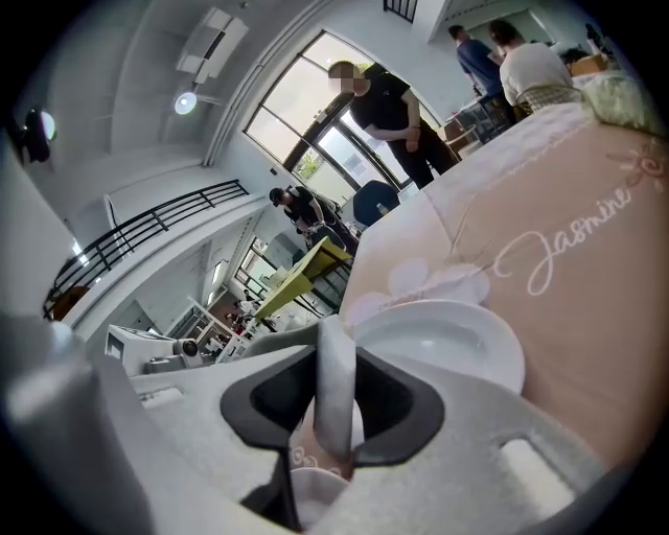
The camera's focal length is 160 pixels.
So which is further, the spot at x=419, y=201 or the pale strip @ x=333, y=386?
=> the spot at x=419, y=201
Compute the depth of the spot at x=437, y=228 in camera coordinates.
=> approx. 0.21 meters
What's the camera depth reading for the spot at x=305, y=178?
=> approx. 3.94 meters
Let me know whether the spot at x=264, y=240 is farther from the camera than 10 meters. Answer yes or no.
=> no
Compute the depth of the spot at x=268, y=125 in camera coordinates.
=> approx. 3.20 meters
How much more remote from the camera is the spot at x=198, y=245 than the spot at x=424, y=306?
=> approx. 2.46 meters
